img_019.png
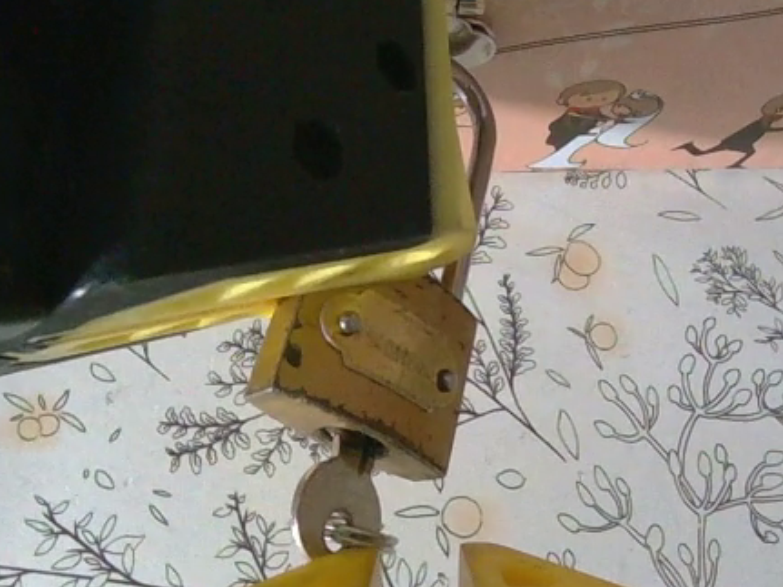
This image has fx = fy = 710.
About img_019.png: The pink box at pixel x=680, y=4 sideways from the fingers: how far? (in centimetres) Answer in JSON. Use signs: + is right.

{"right_cm": 4.8}

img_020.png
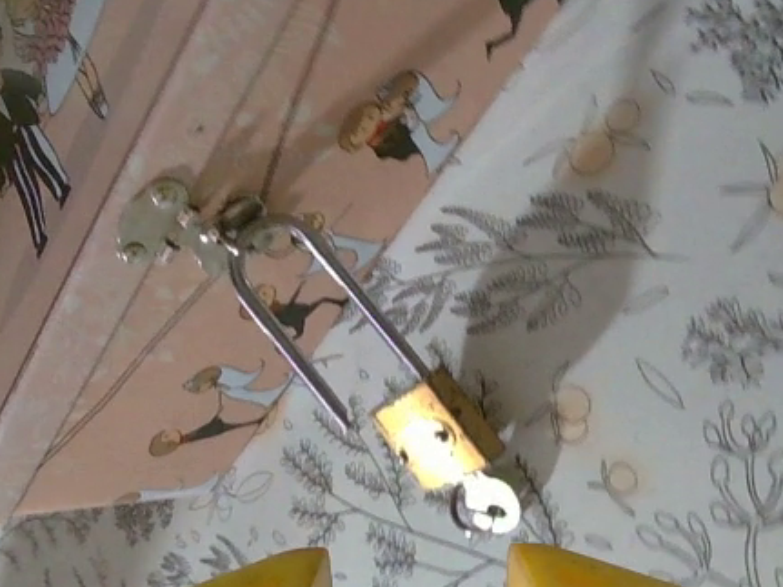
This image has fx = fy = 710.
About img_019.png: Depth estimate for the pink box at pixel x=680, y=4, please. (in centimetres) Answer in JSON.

{"estimate_cm": 12.6}

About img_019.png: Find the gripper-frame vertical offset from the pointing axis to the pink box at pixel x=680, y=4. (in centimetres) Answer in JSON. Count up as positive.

{"up_cm": 6.8}

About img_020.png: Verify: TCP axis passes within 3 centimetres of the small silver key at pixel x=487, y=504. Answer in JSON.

{"estimate": false}

